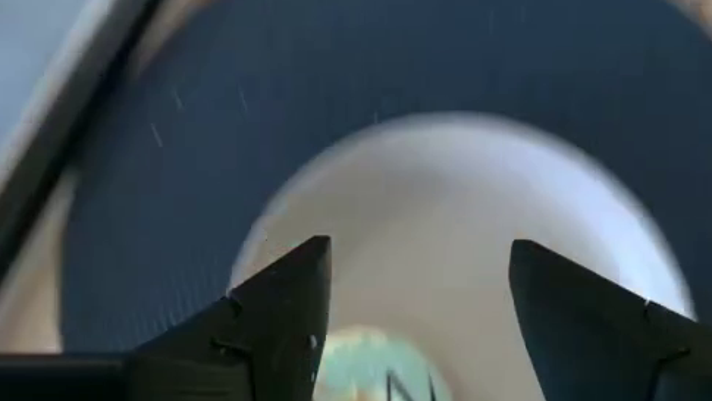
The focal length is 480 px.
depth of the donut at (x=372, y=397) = 22.3 centimetres
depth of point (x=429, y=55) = 26.1 centimetres
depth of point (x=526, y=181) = 22.0 centimetres
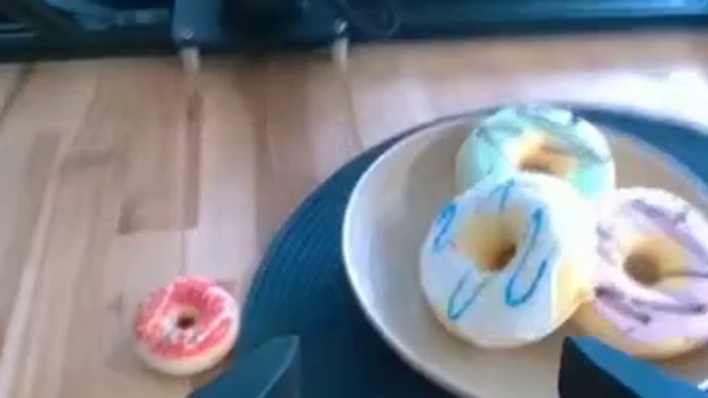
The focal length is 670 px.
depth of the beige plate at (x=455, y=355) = 29.0 centimetres
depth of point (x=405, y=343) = 28.8 centimetres
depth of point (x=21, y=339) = 31.8 centimetres
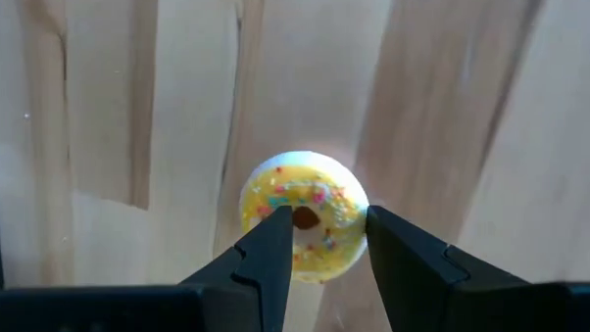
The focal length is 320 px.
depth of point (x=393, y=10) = 10.2 centimetres
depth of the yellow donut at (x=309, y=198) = 10.3 centimetres
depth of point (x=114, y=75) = 13.8 centimetres
